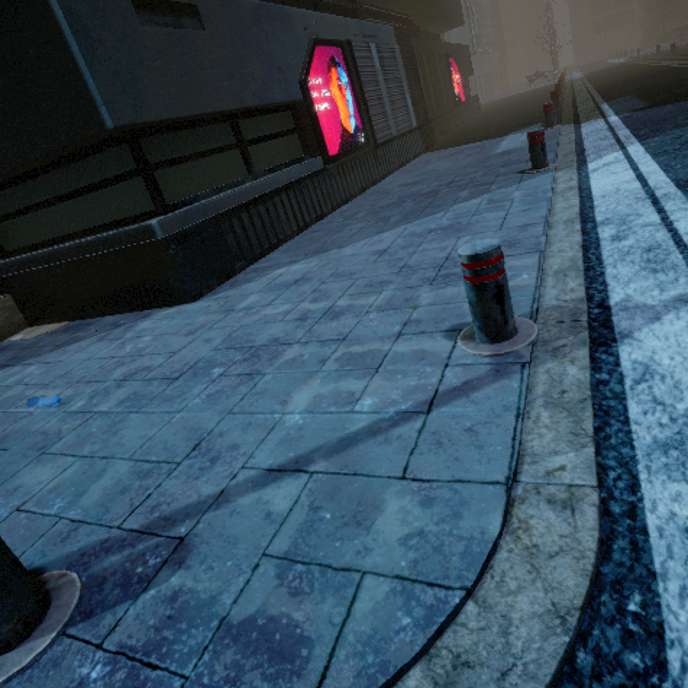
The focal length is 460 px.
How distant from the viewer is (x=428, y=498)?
69.9 inches

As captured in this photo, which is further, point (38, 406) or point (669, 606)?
point (38, 406)

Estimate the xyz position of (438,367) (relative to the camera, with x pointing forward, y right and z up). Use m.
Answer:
(2.57, 0.53, -0.12)

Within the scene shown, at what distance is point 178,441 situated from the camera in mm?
2735

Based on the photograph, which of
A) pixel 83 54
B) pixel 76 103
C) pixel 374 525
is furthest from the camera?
pixel 76 103

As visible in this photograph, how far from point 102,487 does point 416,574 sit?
5.96 ft

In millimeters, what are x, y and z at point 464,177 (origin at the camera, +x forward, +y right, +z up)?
(7732, 2090, 2894)

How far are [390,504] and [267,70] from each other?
288 inches

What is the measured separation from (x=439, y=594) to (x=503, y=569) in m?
0.21

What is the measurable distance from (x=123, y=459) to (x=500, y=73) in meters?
73.0

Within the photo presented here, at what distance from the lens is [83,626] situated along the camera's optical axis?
178cm

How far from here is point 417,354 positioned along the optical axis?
277 centimetres

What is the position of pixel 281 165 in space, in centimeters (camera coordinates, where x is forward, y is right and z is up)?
(768, -105, 304)

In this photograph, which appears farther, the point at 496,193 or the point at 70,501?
the point at 496,193

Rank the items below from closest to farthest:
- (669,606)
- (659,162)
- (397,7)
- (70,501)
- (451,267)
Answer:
(669,606), (70,501), (451,267), (659,162), (397,7)

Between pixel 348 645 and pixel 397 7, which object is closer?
pixel 348 645

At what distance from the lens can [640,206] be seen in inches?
157

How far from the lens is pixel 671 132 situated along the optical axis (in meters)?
6.34

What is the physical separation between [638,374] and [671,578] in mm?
1042

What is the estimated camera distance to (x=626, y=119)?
8.54m

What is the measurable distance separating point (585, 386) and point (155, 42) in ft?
19.2

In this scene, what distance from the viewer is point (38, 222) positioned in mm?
6726

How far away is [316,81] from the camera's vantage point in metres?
8.32
